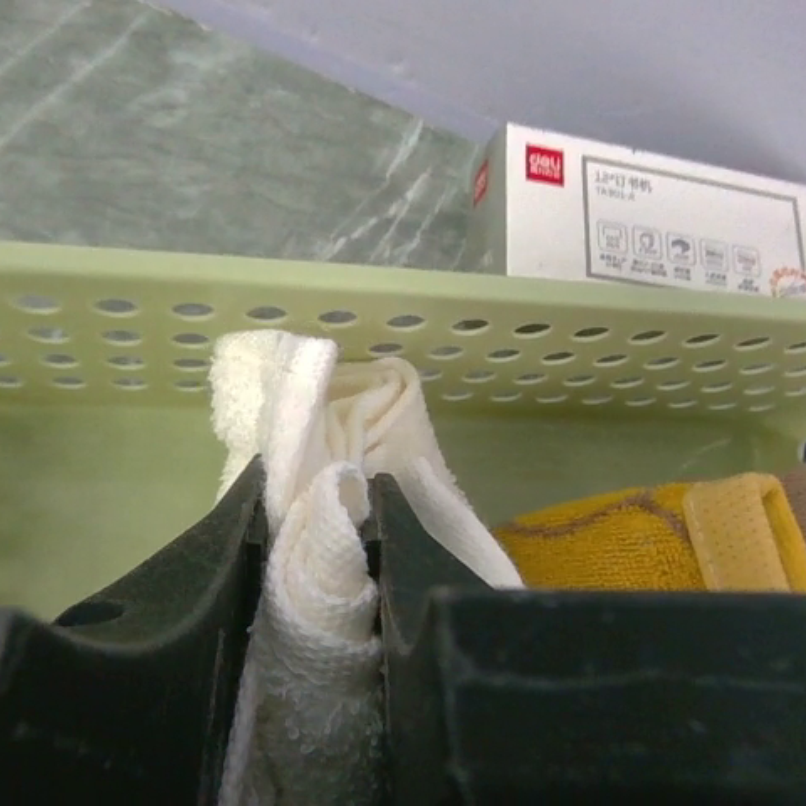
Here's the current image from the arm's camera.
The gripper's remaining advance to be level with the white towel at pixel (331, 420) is 0.7 centimeters.
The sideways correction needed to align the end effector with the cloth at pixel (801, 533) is 10.7 centimeters to the right.
